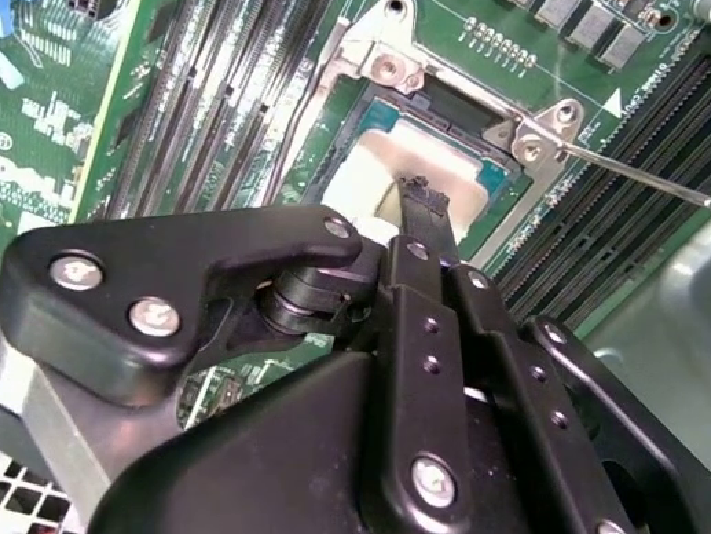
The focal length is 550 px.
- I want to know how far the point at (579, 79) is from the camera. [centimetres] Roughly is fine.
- 14 centimeters.
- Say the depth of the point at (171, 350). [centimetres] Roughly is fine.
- 7 centimeters.
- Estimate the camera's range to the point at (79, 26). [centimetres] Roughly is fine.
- 14 centimeters.
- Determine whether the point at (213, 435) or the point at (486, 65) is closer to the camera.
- The point at (213, 435).
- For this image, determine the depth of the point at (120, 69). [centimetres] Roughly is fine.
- 11 centimeters.
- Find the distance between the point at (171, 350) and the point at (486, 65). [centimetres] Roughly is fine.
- 11 centimeters.
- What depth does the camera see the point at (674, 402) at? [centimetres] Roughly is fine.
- 16 centimeters.
